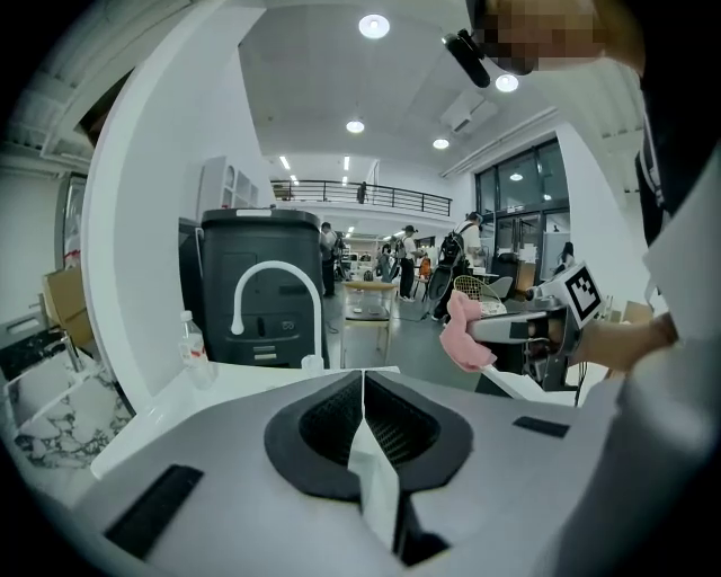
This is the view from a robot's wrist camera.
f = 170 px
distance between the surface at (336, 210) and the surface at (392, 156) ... 291.3 cm
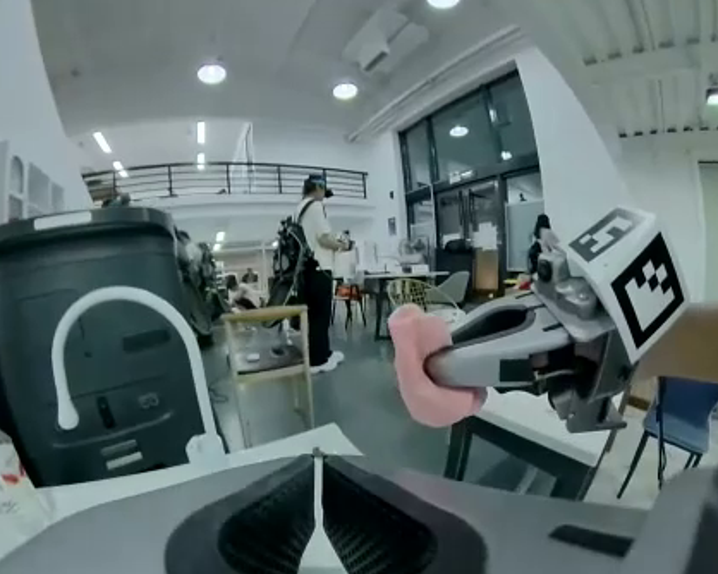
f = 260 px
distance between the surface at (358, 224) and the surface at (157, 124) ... 558.8 cm
